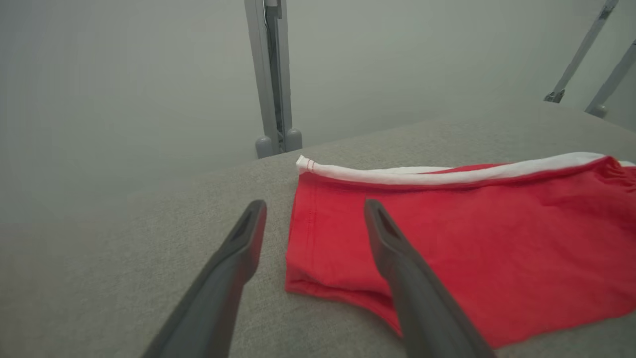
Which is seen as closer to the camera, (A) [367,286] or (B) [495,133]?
(A) [367,286]

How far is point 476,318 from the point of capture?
0.130m

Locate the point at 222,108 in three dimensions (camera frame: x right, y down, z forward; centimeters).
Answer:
(-19.3, -16.4, 48.7)

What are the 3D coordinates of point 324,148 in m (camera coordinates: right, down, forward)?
(0.009, -0.056, 0.327)

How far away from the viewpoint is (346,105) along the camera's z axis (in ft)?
1.971

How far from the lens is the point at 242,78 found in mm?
468

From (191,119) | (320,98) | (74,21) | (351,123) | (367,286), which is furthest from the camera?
(351,123)

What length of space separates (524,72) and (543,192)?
78.9cm

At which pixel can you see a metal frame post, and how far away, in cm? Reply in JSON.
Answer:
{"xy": [266, 79], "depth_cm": 49.0}

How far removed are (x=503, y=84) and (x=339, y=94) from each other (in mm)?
556

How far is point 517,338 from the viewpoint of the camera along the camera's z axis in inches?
4.80

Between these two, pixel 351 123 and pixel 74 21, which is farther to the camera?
pixel 351 123

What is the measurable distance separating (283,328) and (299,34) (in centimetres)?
49.8

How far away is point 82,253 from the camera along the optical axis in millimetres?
193

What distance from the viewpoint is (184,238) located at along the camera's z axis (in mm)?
203

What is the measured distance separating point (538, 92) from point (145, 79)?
114.3 centimetres

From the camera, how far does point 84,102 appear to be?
15.37 inches

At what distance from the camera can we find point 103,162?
461 mm

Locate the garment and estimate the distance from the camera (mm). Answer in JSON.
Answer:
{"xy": [472, 248], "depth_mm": 161}
